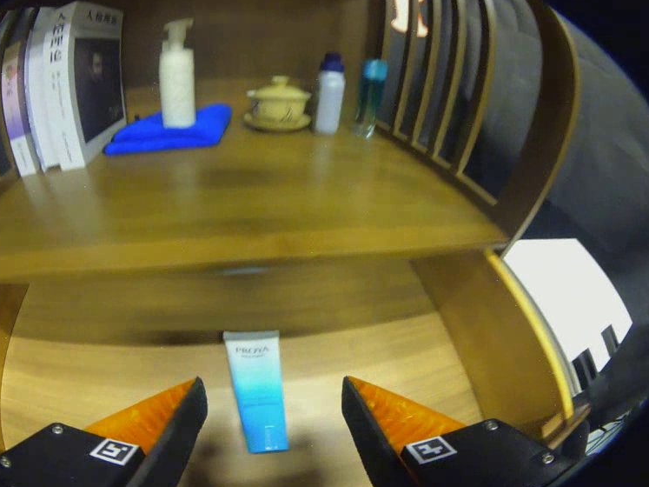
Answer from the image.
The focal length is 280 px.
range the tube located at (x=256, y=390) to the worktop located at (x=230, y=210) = 16 cm
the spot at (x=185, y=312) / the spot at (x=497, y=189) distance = 33 cm
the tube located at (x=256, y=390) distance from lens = 19 cm
